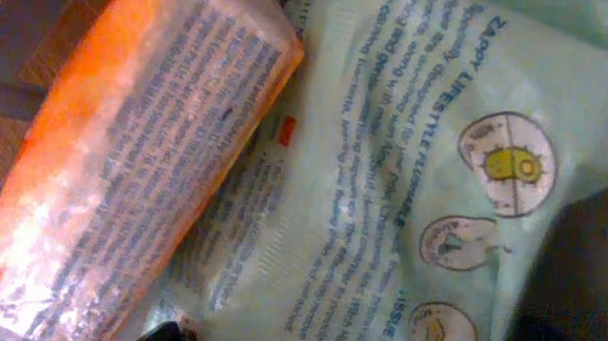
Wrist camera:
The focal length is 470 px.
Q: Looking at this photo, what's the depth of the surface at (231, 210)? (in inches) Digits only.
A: 3.4
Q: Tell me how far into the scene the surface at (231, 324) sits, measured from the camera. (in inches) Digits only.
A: 3.2
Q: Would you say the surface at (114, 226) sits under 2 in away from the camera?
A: No
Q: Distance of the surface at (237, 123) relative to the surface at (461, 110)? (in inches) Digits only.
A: 1.4
